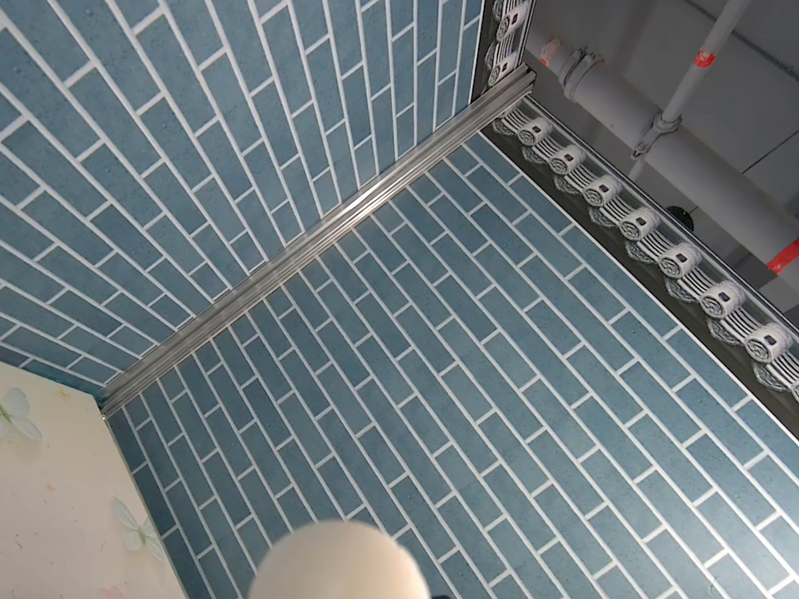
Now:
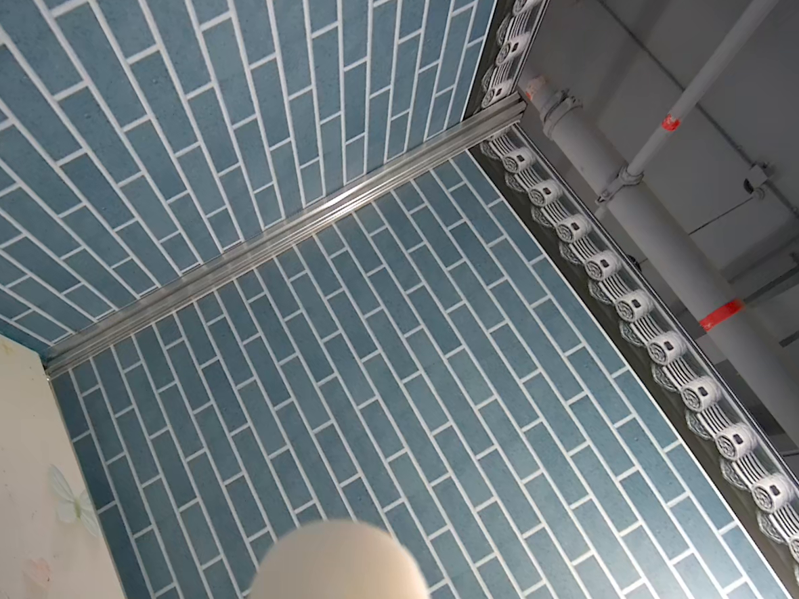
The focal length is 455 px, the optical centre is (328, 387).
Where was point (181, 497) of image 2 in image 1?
[237, 515]
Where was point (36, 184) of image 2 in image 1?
[71, 241]
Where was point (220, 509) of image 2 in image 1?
[274, 523]
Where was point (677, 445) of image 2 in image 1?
[747, 401]
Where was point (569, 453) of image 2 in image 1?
[626, 424]
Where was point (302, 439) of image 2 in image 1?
[346, 445]
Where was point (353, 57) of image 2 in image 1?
[349, 64]
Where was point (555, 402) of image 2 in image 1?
[604, 373]
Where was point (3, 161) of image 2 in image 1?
[41, 225]
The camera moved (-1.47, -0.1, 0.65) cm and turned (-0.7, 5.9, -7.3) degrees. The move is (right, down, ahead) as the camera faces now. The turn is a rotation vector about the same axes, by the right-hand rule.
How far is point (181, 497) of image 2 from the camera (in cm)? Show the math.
In image 1: (237, 515)
Lens distortion: small, but non-square pixels can throw off triangulation
Depth by eye ≈ 71.9 cm
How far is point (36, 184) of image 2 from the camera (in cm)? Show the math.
In image 1: (71, 241)
Lens distortion: small, but non-square pixels can throw off triangulation
Depth by eye ≈ 51.5 cm
